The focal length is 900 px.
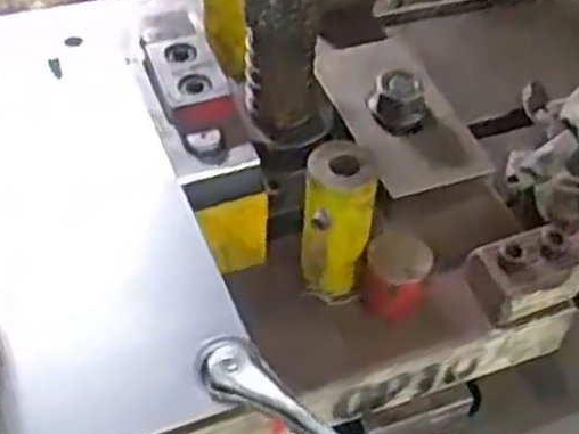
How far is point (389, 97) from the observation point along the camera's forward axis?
2.039ft

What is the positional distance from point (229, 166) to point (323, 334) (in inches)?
4.97

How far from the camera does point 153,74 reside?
555mm

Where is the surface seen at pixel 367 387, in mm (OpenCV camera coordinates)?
(46, 101, 530)

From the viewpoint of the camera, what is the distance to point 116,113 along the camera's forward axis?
540 millimetres

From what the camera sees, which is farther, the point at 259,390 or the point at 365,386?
the point at 365,386

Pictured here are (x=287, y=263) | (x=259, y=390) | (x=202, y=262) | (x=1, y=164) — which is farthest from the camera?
(x=287, y=263)

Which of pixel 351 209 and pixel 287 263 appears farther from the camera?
pixel 287 263

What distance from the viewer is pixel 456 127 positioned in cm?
62.5

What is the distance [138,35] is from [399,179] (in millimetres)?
196

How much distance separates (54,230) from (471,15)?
697 mm

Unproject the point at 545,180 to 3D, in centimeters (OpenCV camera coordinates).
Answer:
(23.4, -3.3, 81.3)

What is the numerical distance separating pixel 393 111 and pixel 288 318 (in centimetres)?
16.9

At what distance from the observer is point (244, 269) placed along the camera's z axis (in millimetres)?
554

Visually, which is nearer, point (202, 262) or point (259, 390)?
point (259, 390)

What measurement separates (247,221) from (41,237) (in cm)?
12.5

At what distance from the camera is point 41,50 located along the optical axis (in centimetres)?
57.6

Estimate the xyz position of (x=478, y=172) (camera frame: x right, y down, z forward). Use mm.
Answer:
(128, -30, 608)

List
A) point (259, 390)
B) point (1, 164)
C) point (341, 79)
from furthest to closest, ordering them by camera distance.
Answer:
point (341, 79) > point (1, 164) > point (259, 390)

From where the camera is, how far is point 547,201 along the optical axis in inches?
30.38

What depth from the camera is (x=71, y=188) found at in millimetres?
503

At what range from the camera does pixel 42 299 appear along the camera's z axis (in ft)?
1.48

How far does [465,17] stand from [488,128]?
195mm
